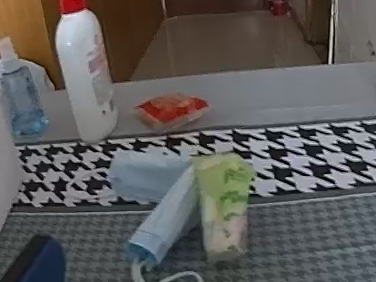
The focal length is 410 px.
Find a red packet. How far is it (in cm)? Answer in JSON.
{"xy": [172, 109], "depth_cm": 45.1}
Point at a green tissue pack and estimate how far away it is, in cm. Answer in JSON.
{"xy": [225, 203], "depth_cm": 27.9}
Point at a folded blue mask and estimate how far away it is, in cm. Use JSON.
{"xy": [146, 172], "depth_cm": 33.9}
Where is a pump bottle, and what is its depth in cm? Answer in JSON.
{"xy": [84, 70], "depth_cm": 40.9}
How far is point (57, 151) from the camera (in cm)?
43.8
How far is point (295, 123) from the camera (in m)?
0.45
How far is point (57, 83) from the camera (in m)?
1.52
